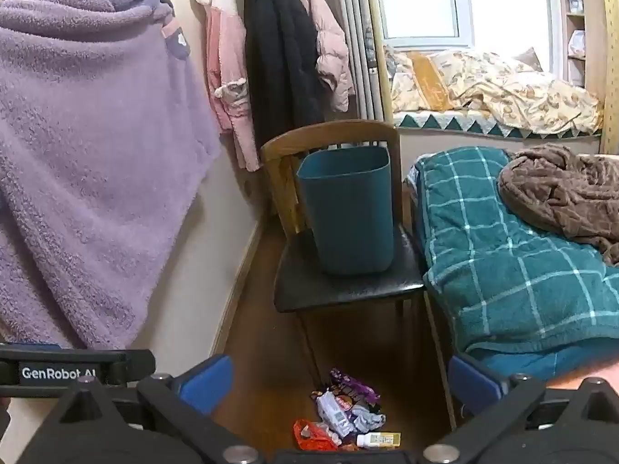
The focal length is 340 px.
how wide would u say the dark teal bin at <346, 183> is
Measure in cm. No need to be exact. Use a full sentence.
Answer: The estimated width of the dark teal bin at <346, 183> is 21 centimetres.
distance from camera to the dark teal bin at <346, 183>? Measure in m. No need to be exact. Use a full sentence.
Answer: Seen from the camera, the dark teal bin at <346, 183> lies at a depth of 0.75 metres.
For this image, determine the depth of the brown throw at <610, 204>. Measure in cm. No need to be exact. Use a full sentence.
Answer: The distance between the lens and the brown throw at <610, 204> is 72 centimetres.
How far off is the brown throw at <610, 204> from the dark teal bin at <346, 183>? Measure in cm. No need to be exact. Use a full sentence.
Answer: The real-world distance between the dark teal bin at <346, 183> and the brown throw at <610, 204> is approximately 74 centimetres.
